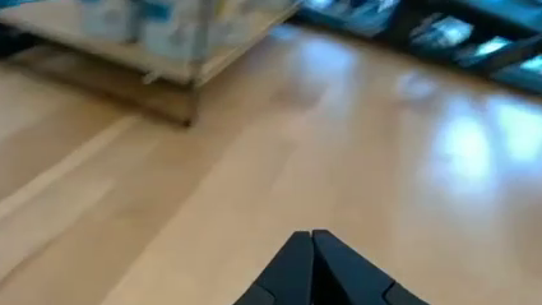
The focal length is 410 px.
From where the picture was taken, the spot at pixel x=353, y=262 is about 3.3 inches away.
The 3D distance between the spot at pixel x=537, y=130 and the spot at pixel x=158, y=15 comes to 19.0 inches.
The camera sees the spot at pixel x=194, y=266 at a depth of 9.2 inches.
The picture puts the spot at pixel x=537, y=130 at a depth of 21.0 inches.
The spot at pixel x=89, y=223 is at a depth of 9.6 inches.
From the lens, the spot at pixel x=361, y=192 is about 13.1 inches away.
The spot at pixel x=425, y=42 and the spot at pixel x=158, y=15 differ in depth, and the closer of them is the spot at pixel x=158, y=15.
